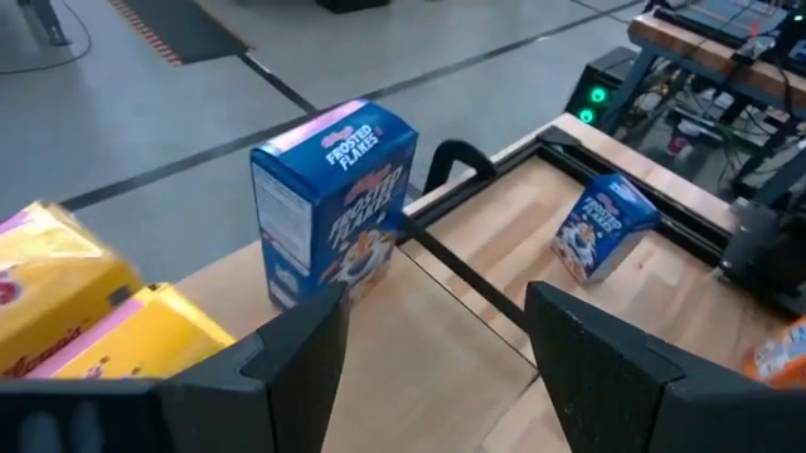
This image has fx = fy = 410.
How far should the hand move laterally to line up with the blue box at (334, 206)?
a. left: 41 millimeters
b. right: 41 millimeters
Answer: a.
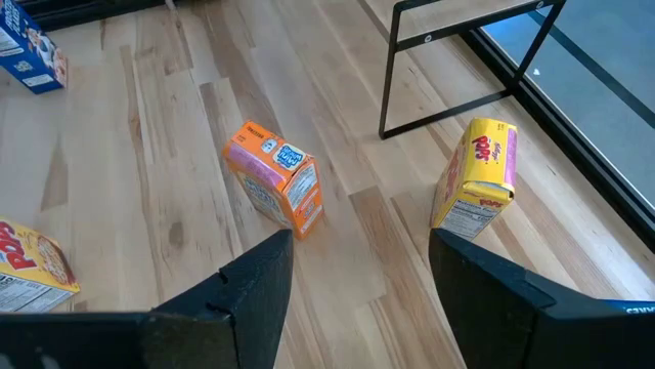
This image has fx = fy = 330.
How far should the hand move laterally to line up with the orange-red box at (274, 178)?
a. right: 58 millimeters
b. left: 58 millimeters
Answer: b.
